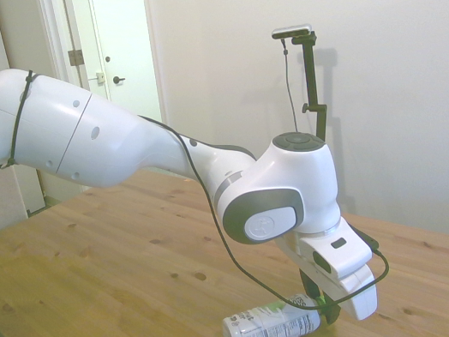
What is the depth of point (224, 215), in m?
0.45
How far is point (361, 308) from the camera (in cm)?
45.1
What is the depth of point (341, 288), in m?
0.47
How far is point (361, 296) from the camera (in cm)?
44.8
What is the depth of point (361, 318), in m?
0.46
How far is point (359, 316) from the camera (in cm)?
45.5
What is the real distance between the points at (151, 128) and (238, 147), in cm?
17.8
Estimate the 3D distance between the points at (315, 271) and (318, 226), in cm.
10.2
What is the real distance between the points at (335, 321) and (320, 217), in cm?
21.8
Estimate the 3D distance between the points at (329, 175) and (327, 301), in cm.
23.4
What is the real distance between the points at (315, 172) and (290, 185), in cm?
3.6
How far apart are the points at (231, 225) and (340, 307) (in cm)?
26.1
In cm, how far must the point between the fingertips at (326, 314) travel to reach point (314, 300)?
2.6
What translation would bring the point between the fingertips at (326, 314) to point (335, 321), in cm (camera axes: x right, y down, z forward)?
0.1, -0.8, -3.5
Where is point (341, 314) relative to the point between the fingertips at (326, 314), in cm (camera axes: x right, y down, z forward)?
0.9, -2.0, -3.7
